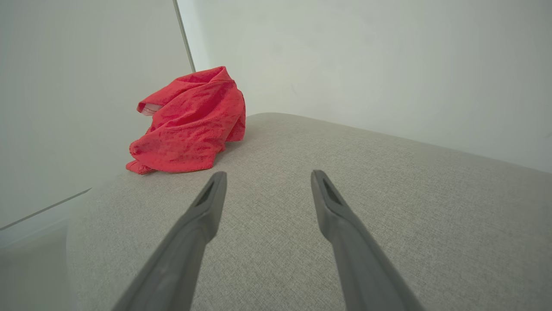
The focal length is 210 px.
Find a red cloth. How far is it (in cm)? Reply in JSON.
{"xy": [198, 121], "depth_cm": 32.5}
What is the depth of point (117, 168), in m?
0.902
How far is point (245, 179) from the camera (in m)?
0.297
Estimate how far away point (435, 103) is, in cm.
45.6
